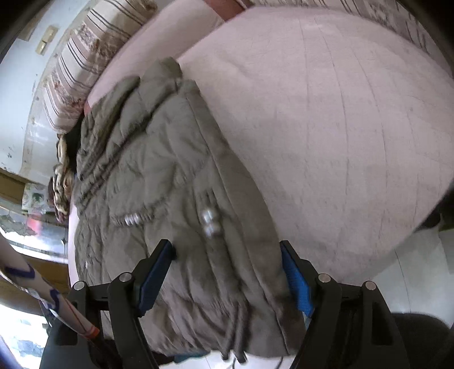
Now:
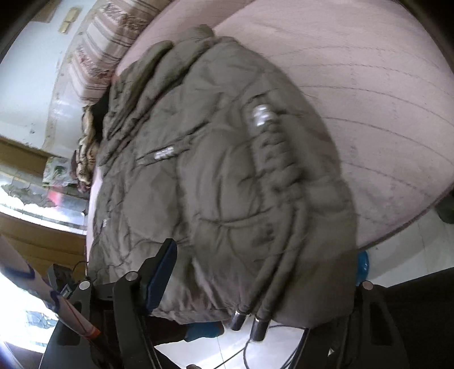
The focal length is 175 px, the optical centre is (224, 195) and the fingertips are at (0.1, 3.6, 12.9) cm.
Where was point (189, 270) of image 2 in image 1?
[166, 322]
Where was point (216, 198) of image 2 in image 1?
[186, 286]
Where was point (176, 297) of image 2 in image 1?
[159, 340]
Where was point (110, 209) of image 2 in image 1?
[91, 255]
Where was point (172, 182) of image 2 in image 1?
[142, 249]
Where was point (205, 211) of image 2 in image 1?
[178, 290]
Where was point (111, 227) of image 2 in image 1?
[94, 274]
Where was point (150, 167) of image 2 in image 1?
[122, 230]
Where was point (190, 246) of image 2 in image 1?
[165, 304]
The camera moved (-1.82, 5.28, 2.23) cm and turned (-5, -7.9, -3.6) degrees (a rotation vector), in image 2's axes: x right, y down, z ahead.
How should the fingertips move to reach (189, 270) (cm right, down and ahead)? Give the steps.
Same point in image 1: (166, 322)
Lens distortion: too large to triangulate
Depth by eye ≈ 12.0 cm
Right of the camera ≈ -2.6 cm
Down from the camera ≈ 5.6 cm
From the fingertips = (right, down, depth) - fingertips = (-2.6, 5.6, 12.0) - (0.1, 3.6, 12.9) = (-2.7, 2.0, -0.9) cm
If I closed now, would that point be between the fingertips? maybe
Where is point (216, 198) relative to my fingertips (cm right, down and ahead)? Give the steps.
Same point in image 1: (186, 286)
Lens distortion: too large to triangulate
Depth by eye ≈ 11.3 cm
Right of the camera = (x - centre x) · depth / focal length = (216 - 224) · 11.3 / 175 = -0.5 cm
Down from the camera = (y - centre y) · depth / focal length = (198 - 195) · 11.3 / 175 = 0.2 cm
From the fingertips = (right, down, depth) - fingertips = (-0.5, 0.2, 11.3) - (0.1, 3.6, 12.9) = (-0.6, -3.4, -1.6) cm
If I closed now, would that point be between the fingertips? no
